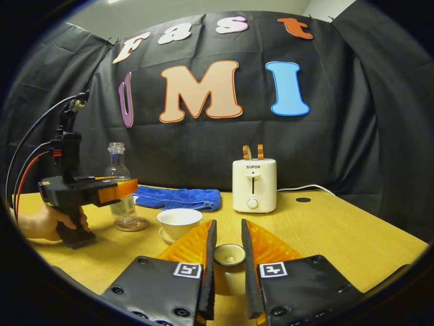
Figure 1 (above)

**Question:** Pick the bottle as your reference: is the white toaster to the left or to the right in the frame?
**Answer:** right

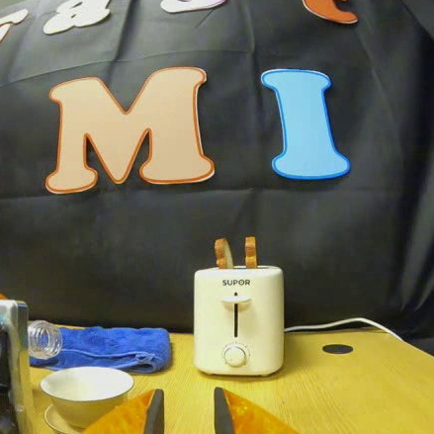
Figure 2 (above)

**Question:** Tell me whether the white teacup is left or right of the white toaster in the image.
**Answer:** left

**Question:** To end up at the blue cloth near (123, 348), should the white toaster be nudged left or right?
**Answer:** left

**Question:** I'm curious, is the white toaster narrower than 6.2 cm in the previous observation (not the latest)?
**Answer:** no

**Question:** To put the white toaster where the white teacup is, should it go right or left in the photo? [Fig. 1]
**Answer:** left

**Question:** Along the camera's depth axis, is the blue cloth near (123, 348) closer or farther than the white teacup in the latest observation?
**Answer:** farther

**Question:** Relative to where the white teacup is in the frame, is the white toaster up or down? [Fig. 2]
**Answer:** up

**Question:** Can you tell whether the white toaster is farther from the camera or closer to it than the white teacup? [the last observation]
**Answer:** farther

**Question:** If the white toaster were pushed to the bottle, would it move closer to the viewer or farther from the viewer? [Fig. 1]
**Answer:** closer

